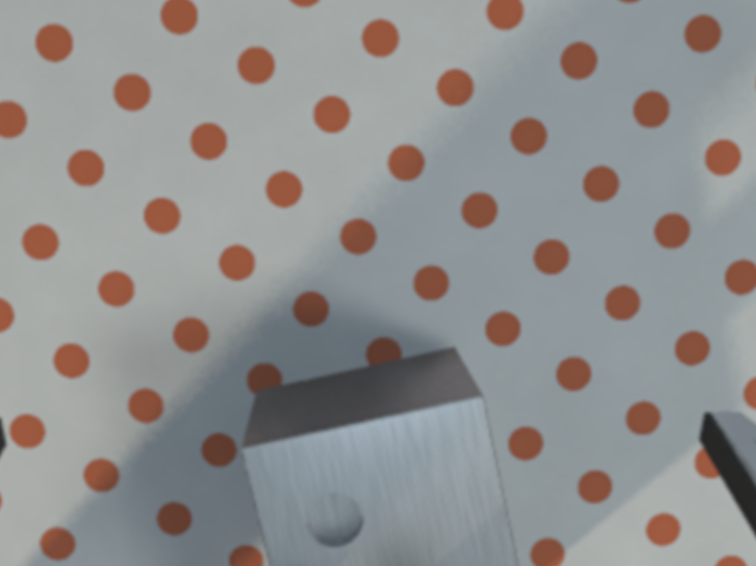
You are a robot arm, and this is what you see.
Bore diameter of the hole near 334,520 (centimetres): 2.1
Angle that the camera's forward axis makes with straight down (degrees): 11
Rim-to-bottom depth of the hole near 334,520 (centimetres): 0.6
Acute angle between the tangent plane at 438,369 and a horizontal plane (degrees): 90
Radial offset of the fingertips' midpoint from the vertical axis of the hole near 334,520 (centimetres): 10.0
